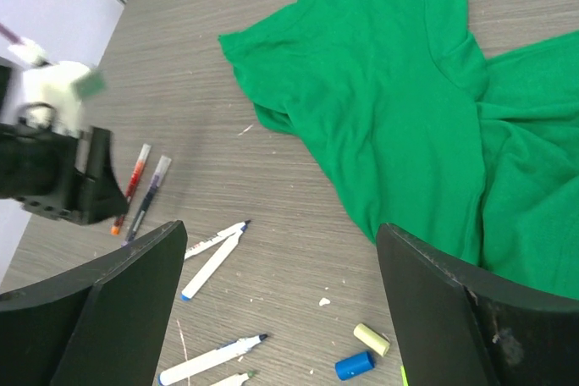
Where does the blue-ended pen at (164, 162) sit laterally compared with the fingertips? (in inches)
The sideways correction needed to align the end effector with the blue-ended pen at (164, 162) is 6.7 in left.
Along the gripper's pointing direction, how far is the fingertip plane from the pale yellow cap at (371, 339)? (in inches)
The remaining forward travel before the fingers are even with the pale yellow cap at (371, 339) is 0.7 in.
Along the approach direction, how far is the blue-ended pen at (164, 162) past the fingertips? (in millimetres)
Along where the gripper points, the separation between its tips and the blue-ended pen at (164, 162) is 285 mm.
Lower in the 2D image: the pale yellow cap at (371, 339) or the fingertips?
The pale yellow cap at (371, 339) is lower in the 2D image.
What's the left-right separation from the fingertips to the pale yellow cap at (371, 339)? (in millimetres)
The left-right offset of the pale yellow cap at (371, 339) with respect to the end effector is 76 mm right.
